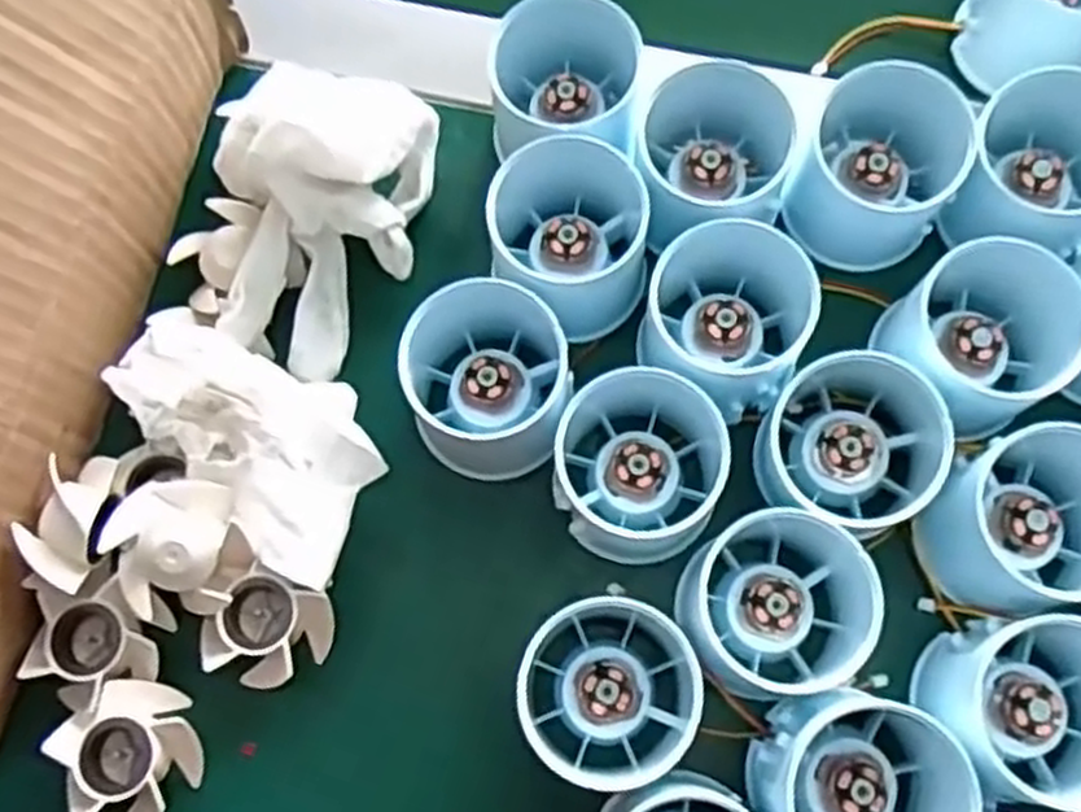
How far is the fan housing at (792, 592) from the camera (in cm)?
30.8
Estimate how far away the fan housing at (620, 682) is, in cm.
30.1
